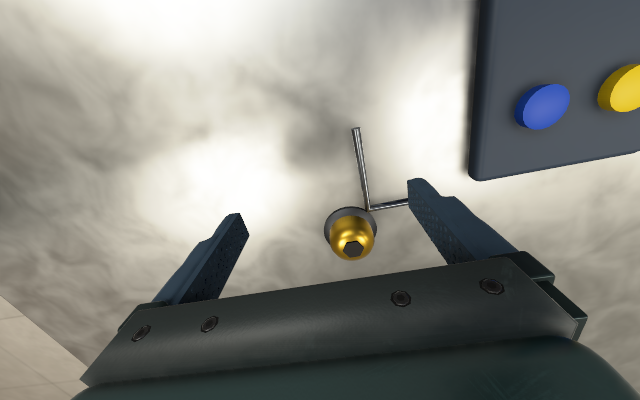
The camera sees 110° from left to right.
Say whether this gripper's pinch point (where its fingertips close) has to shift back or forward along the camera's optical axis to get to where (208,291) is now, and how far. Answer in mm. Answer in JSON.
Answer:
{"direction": "back", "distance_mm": 44}

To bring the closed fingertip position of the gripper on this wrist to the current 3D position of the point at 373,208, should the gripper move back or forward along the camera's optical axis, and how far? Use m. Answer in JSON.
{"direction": "forward", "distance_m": 0.071}

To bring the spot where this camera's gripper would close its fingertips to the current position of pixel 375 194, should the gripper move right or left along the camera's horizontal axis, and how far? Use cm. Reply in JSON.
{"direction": "right", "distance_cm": 5.3}

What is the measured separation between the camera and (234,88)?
18.4 cm

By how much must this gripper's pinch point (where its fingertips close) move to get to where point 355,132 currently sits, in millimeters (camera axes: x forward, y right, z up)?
(38, 28, 63)

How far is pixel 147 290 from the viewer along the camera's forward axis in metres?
0.293

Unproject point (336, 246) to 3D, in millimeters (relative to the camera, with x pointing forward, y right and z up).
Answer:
(217, 16, -44)

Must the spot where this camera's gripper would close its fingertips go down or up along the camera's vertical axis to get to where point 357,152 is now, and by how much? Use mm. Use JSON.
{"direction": "up", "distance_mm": 48}

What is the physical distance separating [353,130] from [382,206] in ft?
0.260

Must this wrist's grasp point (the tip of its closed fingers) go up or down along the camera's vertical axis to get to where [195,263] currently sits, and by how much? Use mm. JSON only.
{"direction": "down", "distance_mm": 24}

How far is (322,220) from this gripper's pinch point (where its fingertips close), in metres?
0.088

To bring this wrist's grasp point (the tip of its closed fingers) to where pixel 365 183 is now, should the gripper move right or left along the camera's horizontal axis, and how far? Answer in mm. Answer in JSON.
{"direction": "right", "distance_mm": 40}

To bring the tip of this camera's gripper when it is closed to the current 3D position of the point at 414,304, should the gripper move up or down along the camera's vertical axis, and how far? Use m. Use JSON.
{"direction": "down", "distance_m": 0.018}

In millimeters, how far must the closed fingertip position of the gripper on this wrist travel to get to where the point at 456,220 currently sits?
80

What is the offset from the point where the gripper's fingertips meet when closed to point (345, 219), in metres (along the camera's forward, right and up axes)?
(0.069, 0.023, -0.013)

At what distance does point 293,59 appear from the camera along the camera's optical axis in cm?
17.4

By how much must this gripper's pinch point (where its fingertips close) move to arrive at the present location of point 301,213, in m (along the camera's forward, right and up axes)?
(0.084, -0.021, -0.008)

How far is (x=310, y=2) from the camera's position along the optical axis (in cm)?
15.9
